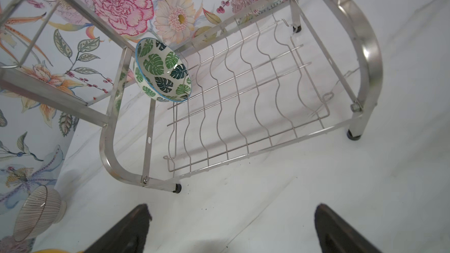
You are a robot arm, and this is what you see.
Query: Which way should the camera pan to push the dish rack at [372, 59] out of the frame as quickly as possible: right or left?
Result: left
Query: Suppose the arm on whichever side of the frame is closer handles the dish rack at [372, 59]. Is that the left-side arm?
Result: no
